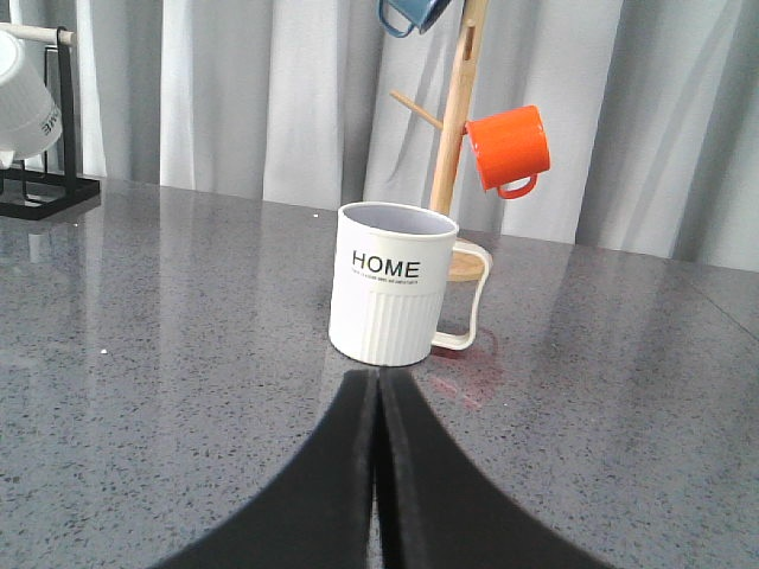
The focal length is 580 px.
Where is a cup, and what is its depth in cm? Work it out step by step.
Pixel: (510, 145)
Edges: (500, 113), (524, 195)
Apparent size = sqrt((524 - 500)^2 + (195 - 113)^2) = 85 px
Actual size: about 8.9 cm
Distance = focal length * actual size / apparent size = 580 * 8.9 / 85 = 60.7 cm
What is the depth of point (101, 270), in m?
0.491
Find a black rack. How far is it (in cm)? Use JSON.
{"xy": [36, 196], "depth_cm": 62.2}
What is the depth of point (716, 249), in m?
0.774
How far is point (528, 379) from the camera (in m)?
0.410
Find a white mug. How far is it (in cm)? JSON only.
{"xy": [394, 248], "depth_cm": 36.4}
